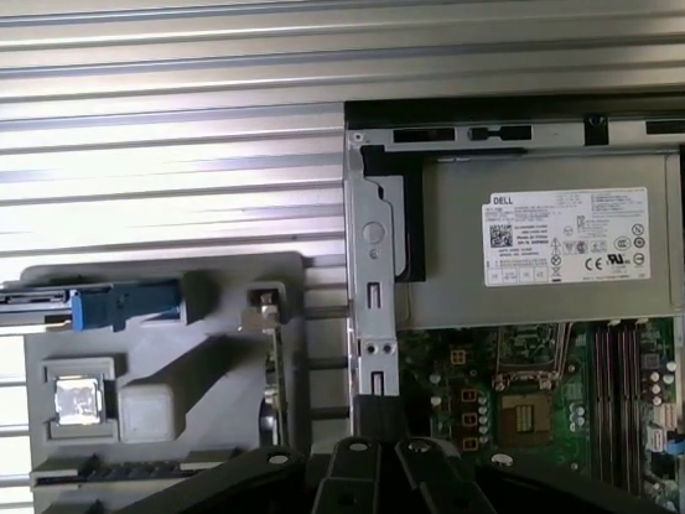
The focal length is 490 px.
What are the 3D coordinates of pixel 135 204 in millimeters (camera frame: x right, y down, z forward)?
(-160, -40, 378)

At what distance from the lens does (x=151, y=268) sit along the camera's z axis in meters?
0.38

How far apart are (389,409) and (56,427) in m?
0.33

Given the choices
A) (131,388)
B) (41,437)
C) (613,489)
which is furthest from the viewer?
(41,437)

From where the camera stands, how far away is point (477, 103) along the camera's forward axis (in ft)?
0.70

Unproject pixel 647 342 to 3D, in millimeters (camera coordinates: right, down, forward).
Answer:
(231, 65, 367)

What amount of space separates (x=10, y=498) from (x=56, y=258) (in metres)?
0.19

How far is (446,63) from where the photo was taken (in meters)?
0.38

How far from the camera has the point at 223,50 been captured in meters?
0.38

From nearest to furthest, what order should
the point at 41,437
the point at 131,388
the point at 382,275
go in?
the point at 382,275 < the point at 131,388 < the point at 41,437

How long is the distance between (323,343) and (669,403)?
0.26 metres

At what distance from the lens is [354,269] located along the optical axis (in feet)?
0.68

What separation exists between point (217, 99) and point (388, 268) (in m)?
0.24

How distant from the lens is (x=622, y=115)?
8.41 inches

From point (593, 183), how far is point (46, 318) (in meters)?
0.26

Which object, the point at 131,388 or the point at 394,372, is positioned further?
the point at 131,388

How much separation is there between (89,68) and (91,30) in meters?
0.03

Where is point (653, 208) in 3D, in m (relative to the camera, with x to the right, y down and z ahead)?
(0.144, -0.022, 0.225)

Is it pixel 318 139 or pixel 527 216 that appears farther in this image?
pixel 318 139

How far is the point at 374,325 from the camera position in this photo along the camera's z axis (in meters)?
0.21

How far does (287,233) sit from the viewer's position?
1.241ft

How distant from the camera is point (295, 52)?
1.236 feet

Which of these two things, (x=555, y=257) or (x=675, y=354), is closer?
(x=555, y=257)
